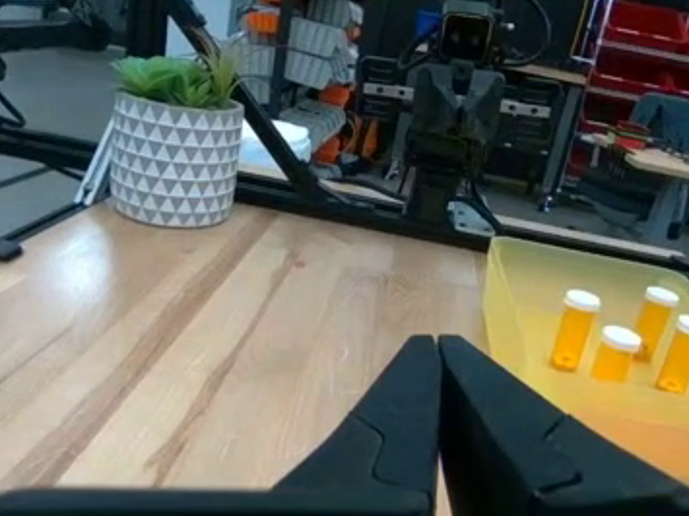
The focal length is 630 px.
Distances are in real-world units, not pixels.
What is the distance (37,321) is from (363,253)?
1.102 ft

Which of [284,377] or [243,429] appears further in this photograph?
[284,377]

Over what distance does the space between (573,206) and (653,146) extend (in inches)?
32.27

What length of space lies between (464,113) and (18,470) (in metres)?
0.399

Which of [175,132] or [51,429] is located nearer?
[51,429]

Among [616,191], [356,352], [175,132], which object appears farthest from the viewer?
[616,191]

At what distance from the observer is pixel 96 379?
1.296 feet

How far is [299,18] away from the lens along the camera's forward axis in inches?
109.90

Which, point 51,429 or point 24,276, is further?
point 24,276

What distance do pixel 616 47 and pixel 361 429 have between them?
13.896 feet

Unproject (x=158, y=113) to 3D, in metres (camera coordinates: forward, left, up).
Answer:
(0.610, 0.178, 0.139)

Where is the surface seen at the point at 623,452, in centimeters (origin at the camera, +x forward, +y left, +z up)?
(6.4, -2.9, -2.0)

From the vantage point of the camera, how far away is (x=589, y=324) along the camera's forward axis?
19.03 inches

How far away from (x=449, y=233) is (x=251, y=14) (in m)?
2.444

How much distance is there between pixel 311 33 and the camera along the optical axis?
2.771 metres

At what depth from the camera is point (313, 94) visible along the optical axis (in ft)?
9.820

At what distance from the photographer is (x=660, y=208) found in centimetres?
301.7

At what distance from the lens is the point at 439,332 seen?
0.536m

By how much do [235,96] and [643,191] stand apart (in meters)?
2.960

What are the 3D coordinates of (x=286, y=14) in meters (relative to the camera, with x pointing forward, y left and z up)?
(2.769, 0.254, 1.072)

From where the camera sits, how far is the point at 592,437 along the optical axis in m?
0.068

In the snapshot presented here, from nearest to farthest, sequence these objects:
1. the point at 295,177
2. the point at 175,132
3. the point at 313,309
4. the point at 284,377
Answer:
the point at 284,377, the point at 313,309, the point at 175,132, the point at 295,177

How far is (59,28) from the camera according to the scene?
0.727 metres
